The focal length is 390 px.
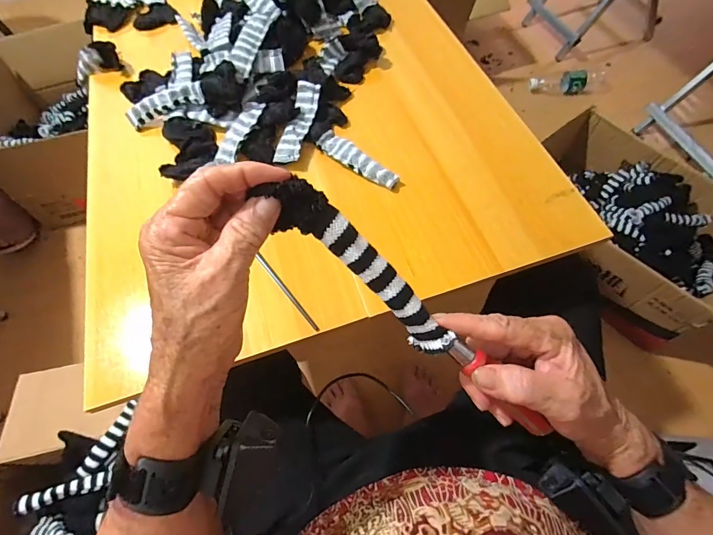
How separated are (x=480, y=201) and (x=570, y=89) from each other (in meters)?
1.08

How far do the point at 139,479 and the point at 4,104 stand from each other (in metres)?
1.40

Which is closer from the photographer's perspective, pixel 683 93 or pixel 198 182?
pixel 198 182

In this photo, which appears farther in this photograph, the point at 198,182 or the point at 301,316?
the point at 301,316

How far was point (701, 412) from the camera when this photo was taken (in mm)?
842

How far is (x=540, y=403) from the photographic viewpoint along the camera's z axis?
0.25 metres

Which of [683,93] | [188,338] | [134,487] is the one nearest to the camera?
[188,338]

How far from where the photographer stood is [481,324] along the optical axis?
0.26m

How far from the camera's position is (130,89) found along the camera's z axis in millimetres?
581

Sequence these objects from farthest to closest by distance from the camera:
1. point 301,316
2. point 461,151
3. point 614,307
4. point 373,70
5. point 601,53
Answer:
point 601,53 > point 614,307 > point 373,70 > point 461,151 > point 301,316

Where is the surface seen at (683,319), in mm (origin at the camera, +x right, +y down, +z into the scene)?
(615, 95, 741)

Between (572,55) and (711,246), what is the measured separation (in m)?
0.91

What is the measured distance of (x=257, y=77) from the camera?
0.58 meters

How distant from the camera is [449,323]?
0.863ft

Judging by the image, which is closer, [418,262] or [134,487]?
[134,487]

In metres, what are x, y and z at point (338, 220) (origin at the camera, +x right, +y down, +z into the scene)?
(-0.011, -0.029, 0.235)

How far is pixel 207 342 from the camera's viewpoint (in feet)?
0.68

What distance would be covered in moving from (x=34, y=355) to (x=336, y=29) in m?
1.07

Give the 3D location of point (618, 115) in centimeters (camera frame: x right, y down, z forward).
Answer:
(92.2, -53.7, 136.3)

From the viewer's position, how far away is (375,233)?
47.4cm

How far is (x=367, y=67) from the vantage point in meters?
0.62

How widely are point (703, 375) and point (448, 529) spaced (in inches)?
34.85

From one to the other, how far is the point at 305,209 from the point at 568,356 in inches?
7.81
